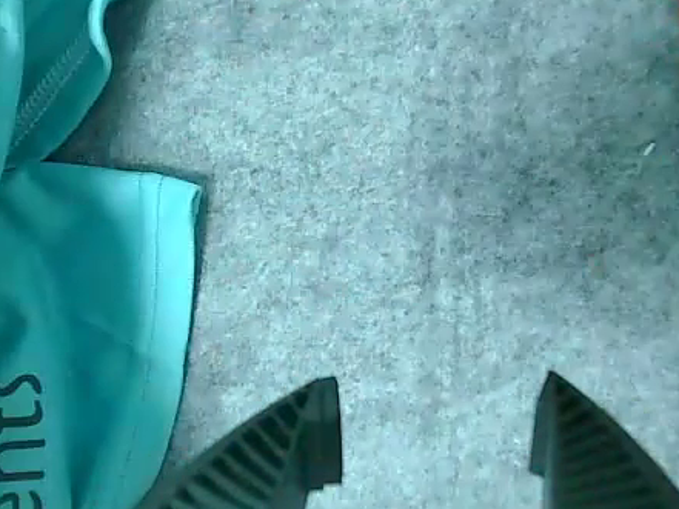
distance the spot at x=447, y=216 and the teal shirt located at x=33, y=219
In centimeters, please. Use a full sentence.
The segment joining the spot at x=447, y=216 and the teal shirt located at x=33, y=219 has a length of 10.6 cm.
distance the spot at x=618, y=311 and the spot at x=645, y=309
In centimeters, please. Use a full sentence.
The segment joining the spot at x=618, y=311 and the spot at x=645, y=309 has a length of 0.7 cm.
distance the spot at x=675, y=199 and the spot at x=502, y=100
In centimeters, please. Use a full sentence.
The segment joining the spot at x=675, y=199 and the spot at x=502, y=100 has a length of 4.9 cm.
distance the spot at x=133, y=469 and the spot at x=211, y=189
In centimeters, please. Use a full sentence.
The segment joining the spot at x=133, y=469 and the spot at x=211, y=189 has a length of 8.0 cm.
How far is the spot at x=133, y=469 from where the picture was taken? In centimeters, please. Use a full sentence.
Seen from the camera, the spot at x=133, y=469 lies at a depth of 19.4 cm.
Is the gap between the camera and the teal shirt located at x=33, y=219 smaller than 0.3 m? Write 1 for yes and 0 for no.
1
